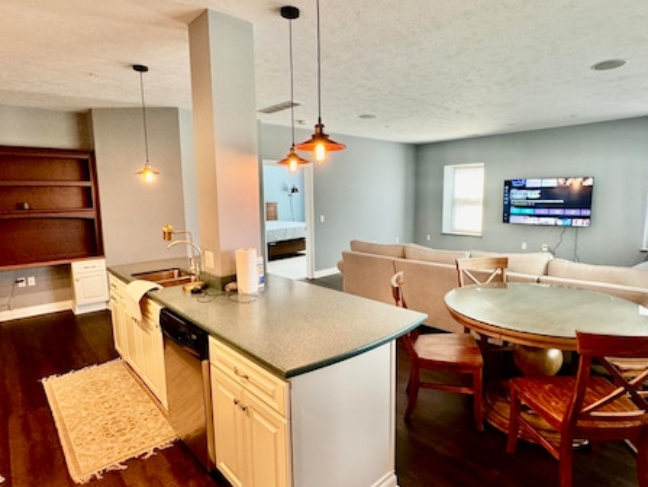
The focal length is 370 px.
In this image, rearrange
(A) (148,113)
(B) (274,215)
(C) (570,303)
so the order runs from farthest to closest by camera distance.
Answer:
(B) (274,215), (A) (148,113), (C) (570,303)

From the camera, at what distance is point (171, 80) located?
377 cm

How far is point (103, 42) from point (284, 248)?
18.4 ft

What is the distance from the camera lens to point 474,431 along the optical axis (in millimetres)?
2336

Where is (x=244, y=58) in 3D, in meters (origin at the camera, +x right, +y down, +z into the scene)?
(-0.53, -1.24, 2.53)

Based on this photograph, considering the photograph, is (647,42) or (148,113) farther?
(148,113)

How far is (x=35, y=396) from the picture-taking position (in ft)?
9.78

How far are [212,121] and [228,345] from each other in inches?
58.3

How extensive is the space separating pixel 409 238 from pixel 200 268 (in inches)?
259

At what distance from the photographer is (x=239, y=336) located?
1704 millimetres

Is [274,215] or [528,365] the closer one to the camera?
[528,365]

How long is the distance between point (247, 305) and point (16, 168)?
435cm

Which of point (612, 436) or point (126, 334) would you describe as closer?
point (612, 436)

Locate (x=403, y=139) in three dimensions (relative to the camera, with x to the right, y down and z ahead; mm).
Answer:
(1695, -2178, 7777)

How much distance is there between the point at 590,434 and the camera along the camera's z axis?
163 centimetres

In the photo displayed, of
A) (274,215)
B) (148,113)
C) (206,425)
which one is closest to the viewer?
(206,425)

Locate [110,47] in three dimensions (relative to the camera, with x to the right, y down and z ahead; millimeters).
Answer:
(-1616, -1497, 2924)

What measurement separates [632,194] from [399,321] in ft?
19.8

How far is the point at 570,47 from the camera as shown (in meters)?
2.84

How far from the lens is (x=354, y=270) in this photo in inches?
187

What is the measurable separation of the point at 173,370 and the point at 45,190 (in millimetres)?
4006

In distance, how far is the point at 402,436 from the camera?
2334mm

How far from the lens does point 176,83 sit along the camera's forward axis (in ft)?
12.7
